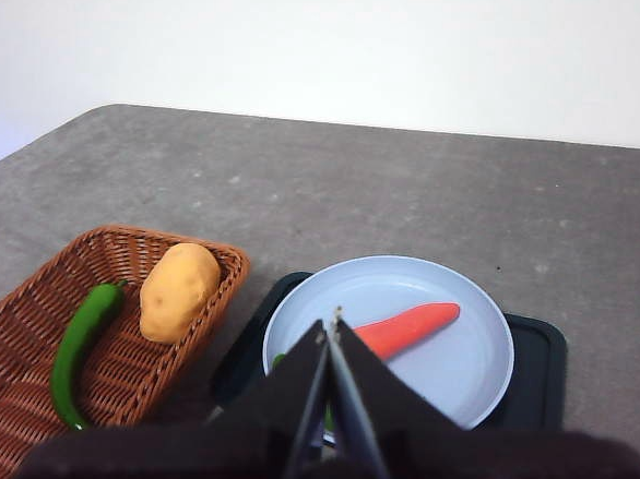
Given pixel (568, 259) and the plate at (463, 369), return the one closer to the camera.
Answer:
the plate at (463, 369)
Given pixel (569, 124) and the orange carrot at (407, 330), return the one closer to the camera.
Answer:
the orange carrot at (407, 330)
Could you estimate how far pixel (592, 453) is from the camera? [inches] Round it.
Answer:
2 in
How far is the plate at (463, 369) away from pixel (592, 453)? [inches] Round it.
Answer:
14 in
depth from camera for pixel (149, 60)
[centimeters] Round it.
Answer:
90 cm
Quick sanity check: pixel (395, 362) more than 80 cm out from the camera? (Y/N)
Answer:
N
